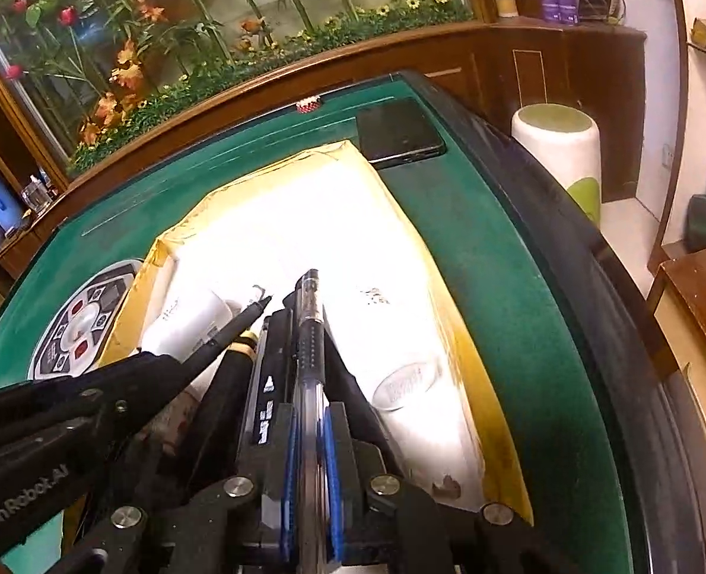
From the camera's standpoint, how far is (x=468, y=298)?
0.627ft

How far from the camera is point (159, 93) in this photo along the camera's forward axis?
110.7cm

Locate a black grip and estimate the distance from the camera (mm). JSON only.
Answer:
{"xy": [312, 354], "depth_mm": 142}

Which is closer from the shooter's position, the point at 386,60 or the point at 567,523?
the point at 567,523

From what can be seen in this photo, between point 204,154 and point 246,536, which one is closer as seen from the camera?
point 246,536

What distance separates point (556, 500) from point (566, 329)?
0.083m

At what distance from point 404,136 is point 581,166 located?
2.619 feet

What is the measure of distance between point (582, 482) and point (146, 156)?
1497 mm

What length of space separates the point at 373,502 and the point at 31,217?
1.856 meters

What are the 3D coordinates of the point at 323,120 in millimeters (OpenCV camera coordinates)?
(-35, -227, 459)

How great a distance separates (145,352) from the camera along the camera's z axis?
14.6 centimetres

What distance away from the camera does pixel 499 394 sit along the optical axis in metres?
0.149

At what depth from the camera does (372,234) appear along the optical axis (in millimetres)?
215

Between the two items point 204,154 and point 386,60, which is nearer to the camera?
point 204,154

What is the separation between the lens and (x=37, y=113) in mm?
1005

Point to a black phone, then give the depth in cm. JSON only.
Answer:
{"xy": [399, 135], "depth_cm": 34.0}

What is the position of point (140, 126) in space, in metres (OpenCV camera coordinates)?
(-0.796, -0.645, 1.140)

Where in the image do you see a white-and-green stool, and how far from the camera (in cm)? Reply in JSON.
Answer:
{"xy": [559, 150], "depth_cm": 82.6}

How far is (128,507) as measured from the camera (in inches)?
2.23

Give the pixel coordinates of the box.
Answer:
(467, 370)

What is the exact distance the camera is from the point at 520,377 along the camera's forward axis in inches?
5.93
